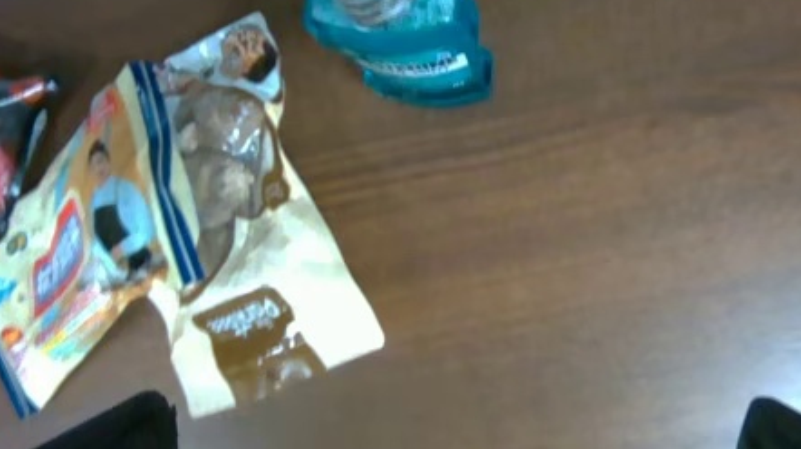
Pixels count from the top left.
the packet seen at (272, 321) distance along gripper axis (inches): 8.6
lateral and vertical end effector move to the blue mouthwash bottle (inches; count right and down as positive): (-1.0, -1.9)
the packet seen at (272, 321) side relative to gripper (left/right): left
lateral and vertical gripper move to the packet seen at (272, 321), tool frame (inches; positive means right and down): (-4.3, 5.3)
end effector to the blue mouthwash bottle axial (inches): 6.7
